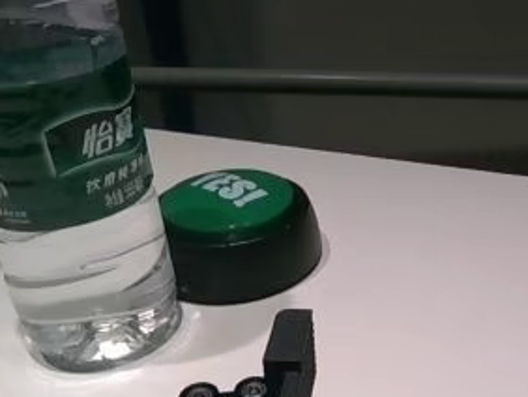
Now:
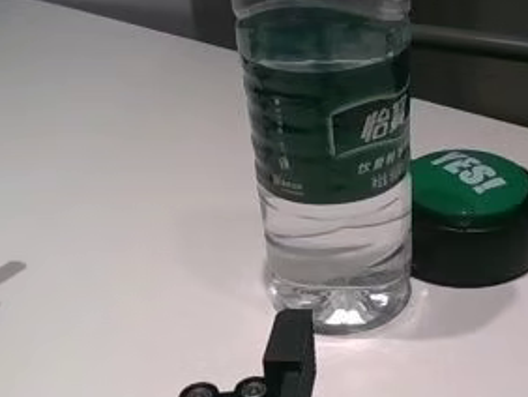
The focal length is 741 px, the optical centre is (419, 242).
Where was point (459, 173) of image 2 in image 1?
[218, 190]
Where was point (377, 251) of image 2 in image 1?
[126, 274]
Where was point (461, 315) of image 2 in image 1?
[236, 332]
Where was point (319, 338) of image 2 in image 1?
[82, 377]
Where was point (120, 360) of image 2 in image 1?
out of view
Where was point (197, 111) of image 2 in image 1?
out of view
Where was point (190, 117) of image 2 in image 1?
out of view
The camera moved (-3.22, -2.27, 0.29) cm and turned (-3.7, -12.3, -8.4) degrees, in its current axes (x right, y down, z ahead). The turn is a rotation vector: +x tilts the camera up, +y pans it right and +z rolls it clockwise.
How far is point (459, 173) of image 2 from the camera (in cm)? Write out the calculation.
Match in image 1: (218, 190)
Lens distortion: small
Without the rotation = (218, 190) rotated by (3.7, 12.3, 8.4) degrees = (393, 127)
Parallax in x = 393 - 459 = -66 px
Pixels from centre = 393 - 419 = -26 px
Depth = (focal length * move right - pixels from centre * move ahead) / parallax = (741 * (-3.22) - (-26) * 0.29) / (-66) = (-2386.02 - (-7.54)) / (-66) = -2378.48 / (-66) = 36.0 cm
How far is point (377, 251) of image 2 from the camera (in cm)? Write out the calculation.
Match in image 1: (126, 274)
Lens distortion: small
Without the rotation = (126, 274) rotated by (3.7, 12.3, 8.4) degrees = (299, 196)
Parallax in x = 299 - 377 = -78 px
Pixels from centre = 299 - 419 = -120 px
Depth = (focal length * move right - pixels from centre * move ahead) / parallax = (741 * (-3.22) - (-120) * 0.29) / (-78) = (-2386.02 - (-34.8)) / (-78) = -2351.22 / (-78) = 30.1 cm
